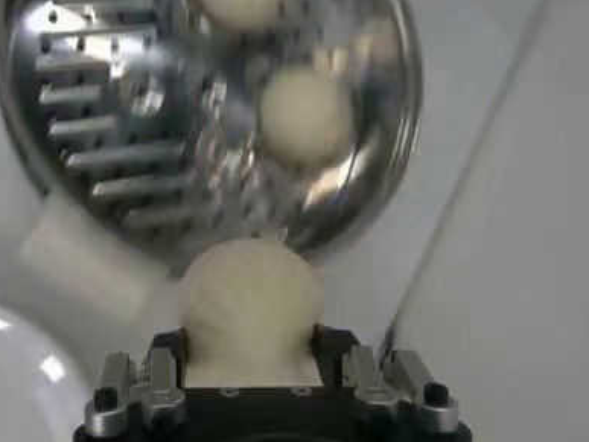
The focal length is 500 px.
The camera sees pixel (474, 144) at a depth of 70 centimetres.
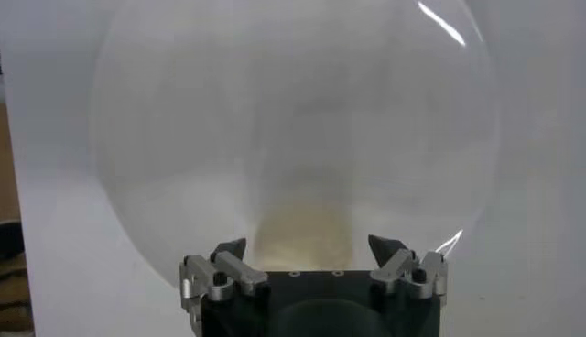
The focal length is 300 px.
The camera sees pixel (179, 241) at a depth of 25 centimetres.
